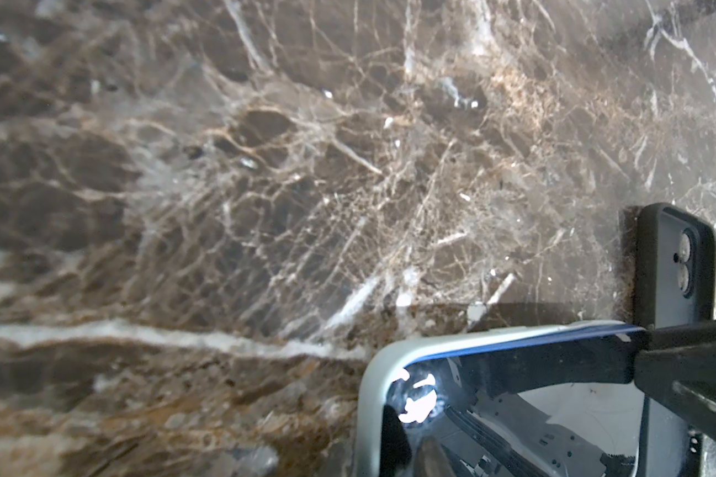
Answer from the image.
<question>To push the black case @ (666,304) off the nearer of the photo's left and right edges, which side of it do I poke, right or left?
a: right b: left</question>
<answer>b</answer>
<question>Suppose the picture is rotated 270 degrees counterclockwise. Is the phone @ (526,398) then in the bottom or top half?
a: bottom b: top</question>
<answer>a</answer>
